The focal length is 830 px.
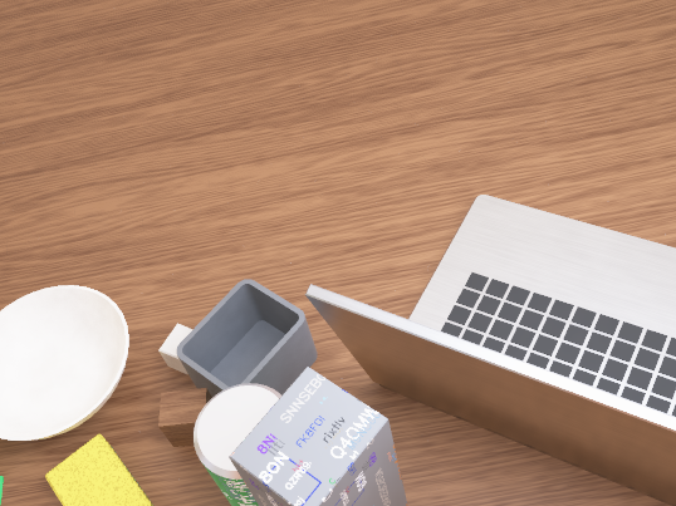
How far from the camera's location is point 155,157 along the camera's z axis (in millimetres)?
922

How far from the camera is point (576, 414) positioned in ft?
1.63

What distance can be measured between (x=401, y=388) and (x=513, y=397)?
0.16 m

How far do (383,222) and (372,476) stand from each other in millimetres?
362

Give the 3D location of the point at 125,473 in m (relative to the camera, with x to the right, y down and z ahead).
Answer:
(-0.173, 0.180, 0.662)

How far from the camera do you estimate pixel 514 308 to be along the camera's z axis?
0.72 metres

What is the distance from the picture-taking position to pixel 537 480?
0.64m

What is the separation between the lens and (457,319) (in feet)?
2.37

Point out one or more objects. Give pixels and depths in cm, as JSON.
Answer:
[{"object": "bowl", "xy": [44, 363], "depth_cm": 76.9}, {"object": "laptop", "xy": [611, 340], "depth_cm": 68.9}]

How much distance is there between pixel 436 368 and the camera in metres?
0.55

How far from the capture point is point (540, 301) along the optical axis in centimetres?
72.0

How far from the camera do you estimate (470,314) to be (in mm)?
724

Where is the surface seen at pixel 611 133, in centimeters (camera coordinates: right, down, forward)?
(27.0, -11.8, 84.1)
